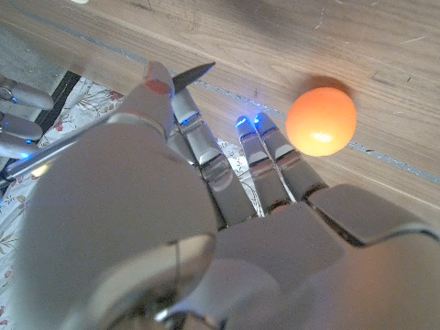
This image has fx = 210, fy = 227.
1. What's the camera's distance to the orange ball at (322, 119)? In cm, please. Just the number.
20.5
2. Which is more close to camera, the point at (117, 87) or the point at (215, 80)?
point at (215, 80)
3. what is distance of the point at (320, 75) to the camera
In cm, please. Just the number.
22.2
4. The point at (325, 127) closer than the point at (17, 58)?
Yes
